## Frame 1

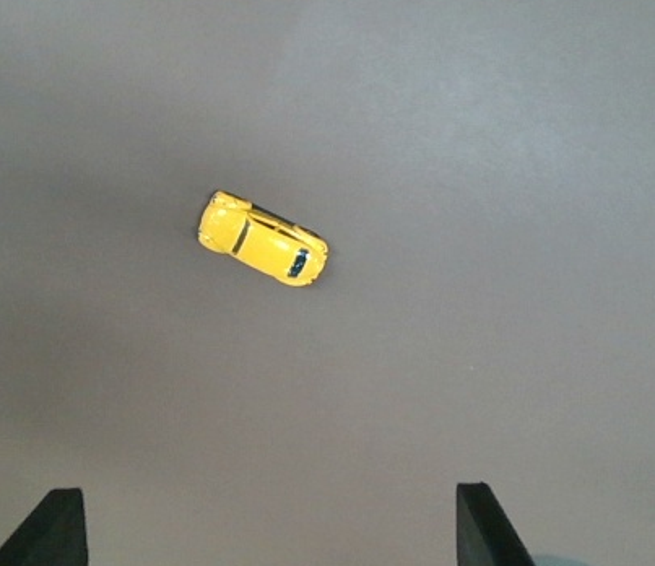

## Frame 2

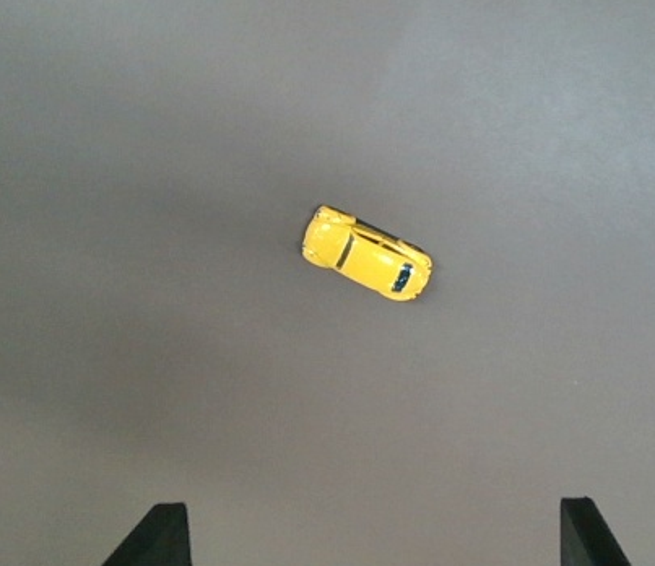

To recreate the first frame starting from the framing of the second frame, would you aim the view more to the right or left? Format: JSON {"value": "right"}
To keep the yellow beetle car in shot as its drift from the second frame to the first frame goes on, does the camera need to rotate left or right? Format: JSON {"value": "left"}
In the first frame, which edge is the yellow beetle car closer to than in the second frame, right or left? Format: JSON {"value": "left"}
